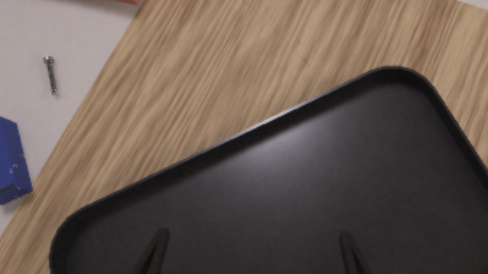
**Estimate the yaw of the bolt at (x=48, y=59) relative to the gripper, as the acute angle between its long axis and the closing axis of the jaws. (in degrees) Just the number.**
70

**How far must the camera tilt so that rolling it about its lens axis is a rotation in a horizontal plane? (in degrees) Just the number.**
18

